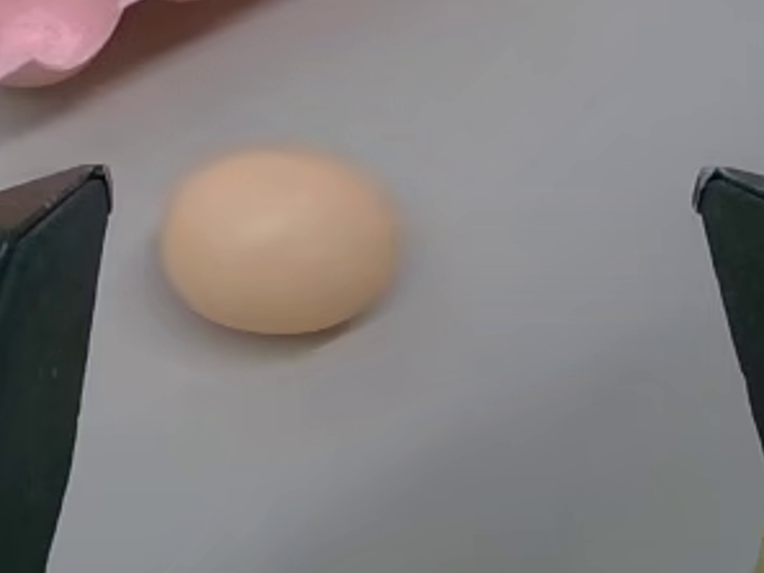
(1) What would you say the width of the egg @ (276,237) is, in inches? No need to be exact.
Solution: 2 in.
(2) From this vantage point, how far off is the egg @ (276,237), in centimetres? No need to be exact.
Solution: 19 cm.
